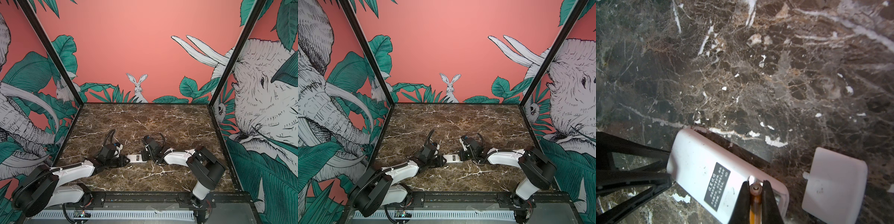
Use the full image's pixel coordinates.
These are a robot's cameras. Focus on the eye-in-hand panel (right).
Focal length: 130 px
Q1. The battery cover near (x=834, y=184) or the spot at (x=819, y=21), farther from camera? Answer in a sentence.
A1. Of the battery cover near (x=834, y=184) and the spot at (x=819, y=21), the more distant from the viewpoint is the spot at (x=819, y=21).

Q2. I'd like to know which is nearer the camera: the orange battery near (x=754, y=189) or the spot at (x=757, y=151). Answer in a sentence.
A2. From the camera's viewpoint, the closer of the orange battery near (x=754, y=189) and the spot at (x=757, y=151) is the orange battery near (x=754, y=189).

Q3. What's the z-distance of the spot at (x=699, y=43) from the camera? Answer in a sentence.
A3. From the lens, the spot at (x=699, y=43) is about 175 millimeters away.

